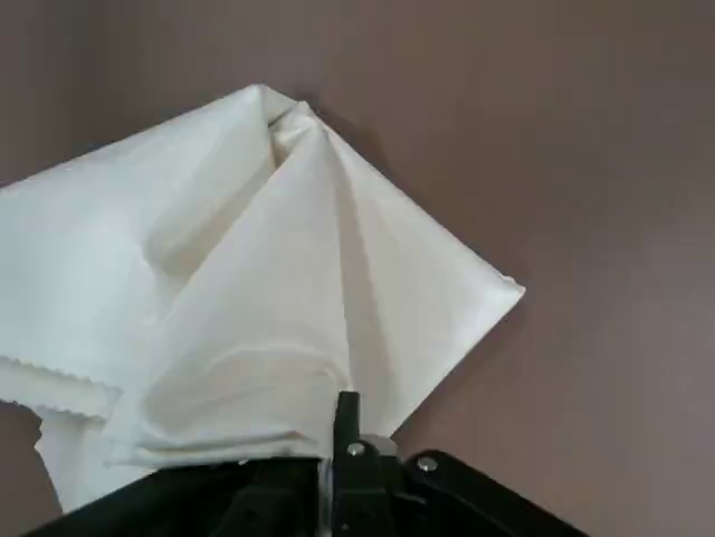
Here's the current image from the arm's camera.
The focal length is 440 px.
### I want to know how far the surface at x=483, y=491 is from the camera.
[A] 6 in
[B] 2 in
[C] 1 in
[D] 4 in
D

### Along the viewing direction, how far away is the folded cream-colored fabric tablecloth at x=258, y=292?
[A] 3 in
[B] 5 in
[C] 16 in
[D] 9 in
B

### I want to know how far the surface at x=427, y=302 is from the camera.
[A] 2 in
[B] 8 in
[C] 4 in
B

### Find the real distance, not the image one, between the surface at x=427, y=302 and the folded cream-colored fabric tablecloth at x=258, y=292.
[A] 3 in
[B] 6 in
A

